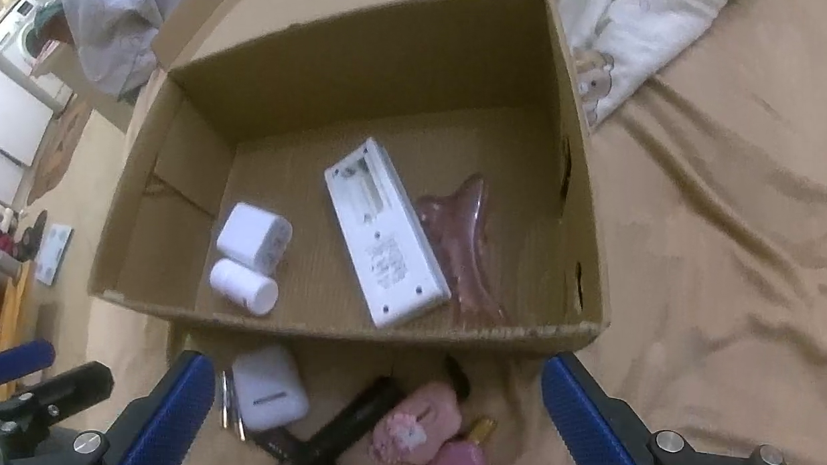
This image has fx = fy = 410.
Putting the pink scraper into the spot the small white bottle at pixel [242, 286] currently occupies means moving it which way in the image, right or left?

left

As the camera sees it, on which side, left or right, is the pink scraper free to be touched without a sideways swipe also catching the white charger plug?

right

If the white charger plug were stacked directly on top of the white remote, which way would the white charger plug have to shift sideways in the image: right or left?

right

